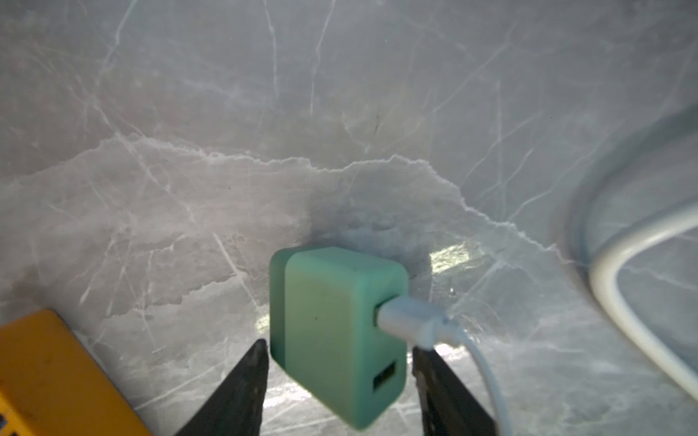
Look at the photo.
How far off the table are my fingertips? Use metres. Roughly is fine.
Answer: 0.02 m
